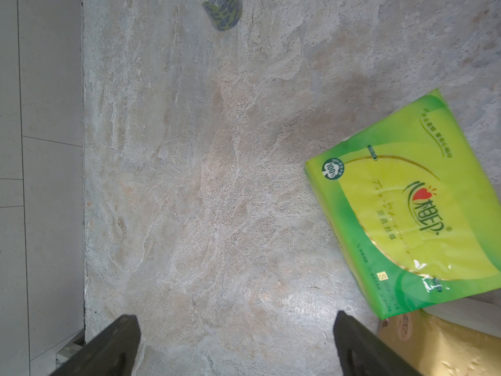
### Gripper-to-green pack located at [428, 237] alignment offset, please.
right by 12.9 centimeters, then up by 0.1 centimeters

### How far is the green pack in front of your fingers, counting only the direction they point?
5.7 centimeters

